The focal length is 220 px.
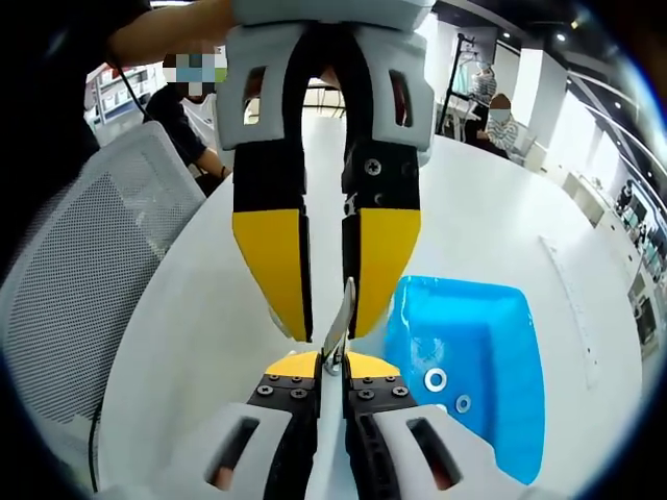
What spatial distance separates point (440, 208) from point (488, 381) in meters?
0.239

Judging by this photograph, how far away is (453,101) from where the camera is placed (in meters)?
1.382

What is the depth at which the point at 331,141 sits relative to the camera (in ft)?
1.445

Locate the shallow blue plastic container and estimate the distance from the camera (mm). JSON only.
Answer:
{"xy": [491, 311], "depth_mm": 154}

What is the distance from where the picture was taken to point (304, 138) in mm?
453

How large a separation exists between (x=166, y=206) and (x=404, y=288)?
30.2 cm

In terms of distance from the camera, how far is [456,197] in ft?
1.047

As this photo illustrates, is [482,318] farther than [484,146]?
No

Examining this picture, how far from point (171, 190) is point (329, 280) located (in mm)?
250

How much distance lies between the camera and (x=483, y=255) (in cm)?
23.3

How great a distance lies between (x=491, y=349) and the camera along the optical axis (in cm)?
14.8

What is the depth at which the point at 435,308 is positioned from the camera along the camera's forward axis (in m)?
0.156

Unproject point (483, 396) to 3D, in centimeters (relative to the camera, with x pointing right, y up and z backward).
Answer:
(12.3, -11.8, -12.3)

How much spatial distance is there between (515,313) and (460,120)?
2244mm

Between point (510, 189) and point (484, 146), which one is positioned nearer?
point (510, 189)

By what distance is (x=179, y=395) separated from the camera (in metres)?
0.115

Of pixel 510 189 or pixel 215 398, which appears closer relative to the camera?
pixel 215 398

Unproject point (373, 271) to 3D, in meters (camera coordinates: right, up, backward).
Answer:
(0.012, -0.005, -0.069)
